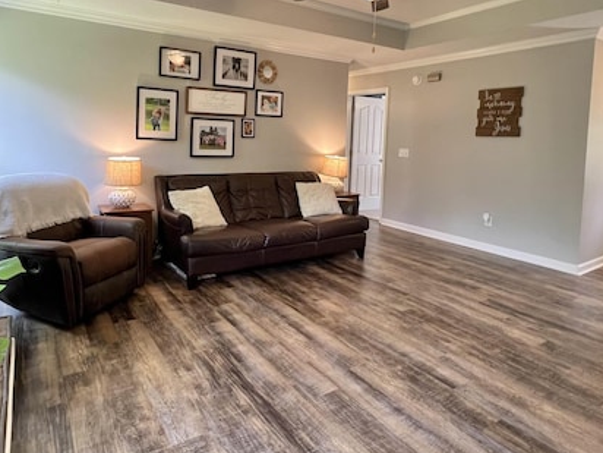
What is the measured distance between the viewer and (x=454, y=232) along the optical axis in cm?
559

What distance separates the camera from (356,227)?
4479mm

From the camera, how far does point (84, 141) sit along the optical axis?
3.61m

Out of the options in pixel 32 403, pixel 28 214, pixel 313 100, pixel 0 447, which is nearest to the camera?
pixel 0 447

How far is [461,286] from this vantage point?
399 centimetres

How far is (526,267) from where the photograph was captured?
4720 millimetres

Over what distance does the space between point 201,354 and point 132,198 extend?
1.83m

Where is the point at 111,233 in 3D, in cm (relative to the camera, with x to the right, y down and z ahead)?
(-156, 5, 321)

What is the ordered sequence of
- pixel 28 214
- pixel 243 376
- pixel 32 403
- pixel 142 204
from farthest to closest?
pixel 142 204 → pixel 28 214 → pixel 243 376 → pixel 32 403

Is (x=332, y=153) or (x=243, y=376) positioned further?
(x=332, y=153)

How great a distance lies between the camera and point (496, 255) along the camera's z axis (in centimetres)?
512

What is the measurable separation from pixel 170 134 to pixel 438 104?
140 inches

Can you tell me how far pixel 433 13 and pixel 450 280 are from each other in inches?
109

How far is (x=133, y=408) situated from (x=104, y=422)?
5.8 inches

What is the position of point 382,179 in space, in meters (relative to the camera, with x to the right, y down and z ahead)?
(1.21, -0.76, 6.45)

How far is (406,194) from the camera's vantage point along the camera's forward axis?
6125 millimetres

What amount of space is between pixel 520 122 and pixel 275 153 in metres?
2.76

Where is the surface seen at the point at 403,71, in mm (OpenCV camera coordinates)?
(1447, -2274, 5901)

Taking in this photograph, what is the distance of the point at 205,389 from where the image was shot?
7.22 feet

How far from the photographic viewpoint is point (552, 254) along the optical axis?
4744 millimetres

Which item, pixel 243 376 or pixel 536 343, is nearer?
pixel 243 376

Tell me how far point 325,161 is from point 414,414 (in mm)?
3582
